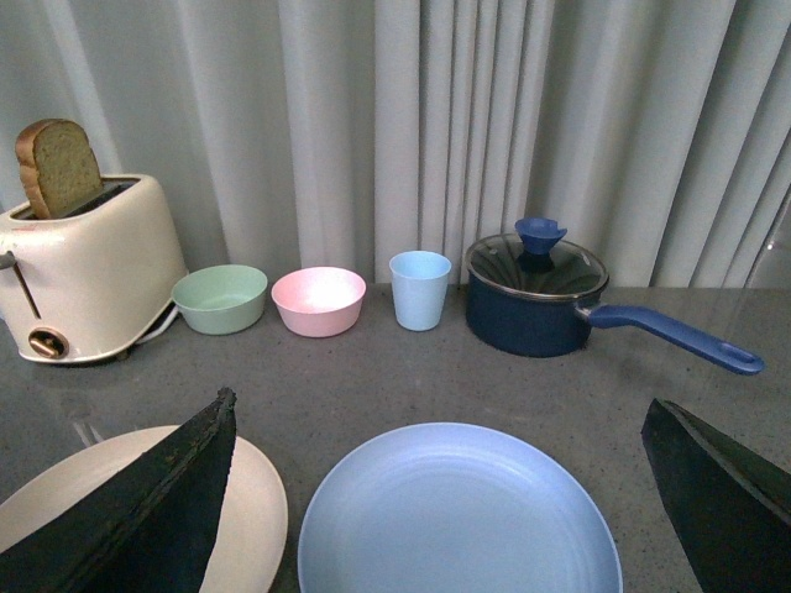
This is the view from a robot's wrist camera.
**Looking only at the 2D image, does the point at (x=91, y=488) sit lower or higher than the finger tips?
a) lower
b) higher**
a

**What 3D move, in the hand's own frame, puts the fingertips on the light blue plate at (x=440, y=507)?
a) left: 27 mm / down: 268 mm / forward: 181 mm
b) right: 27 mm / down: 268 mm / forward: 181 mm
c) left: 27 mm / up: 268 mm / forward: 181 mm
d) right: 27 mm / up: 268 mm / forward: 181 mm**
b

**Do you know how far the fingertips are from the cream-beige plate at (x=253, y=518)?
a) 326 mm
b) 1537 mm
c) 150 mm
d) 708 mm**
a

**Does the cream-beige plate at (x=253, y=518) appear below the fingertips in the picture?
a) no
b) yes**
b

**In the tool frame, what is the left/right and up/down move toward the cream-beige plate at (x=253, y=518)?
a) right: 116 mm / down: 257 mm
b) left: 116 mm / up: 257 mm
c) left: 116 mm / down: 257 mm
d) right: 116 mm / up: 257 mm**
c

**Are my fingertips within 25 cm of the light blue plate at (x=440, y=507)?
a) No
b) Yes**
a

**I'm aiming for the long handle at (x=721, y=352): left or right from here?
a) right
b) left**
a

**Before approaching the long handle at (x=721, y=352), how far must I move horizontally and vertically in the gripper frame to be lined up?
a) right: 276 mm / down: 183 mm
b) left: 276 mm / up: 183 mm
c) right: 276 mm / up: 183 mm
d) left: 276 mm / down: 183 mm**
a

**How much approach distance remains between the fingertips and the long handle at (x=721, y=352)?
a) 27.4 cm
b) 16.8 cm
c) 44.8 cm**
a

